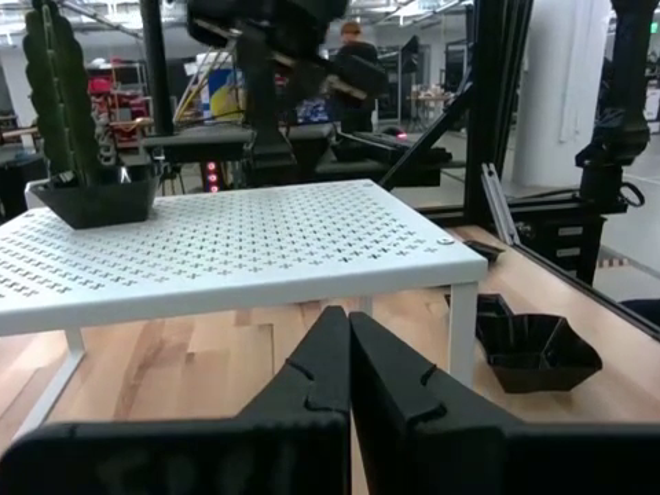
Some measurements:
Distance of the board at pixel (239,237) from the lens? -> About 0.289 m
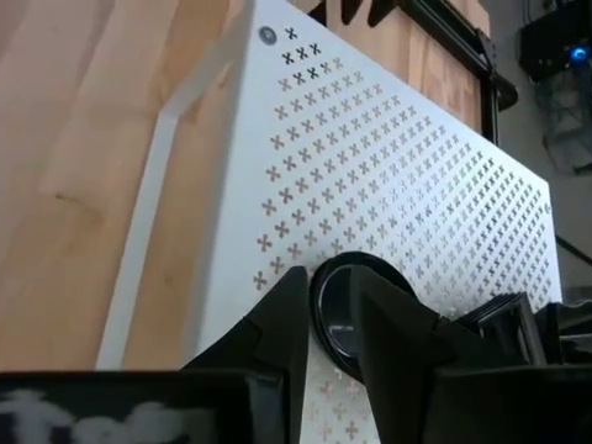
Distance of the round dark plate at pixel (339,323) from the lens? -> About 0.174 m
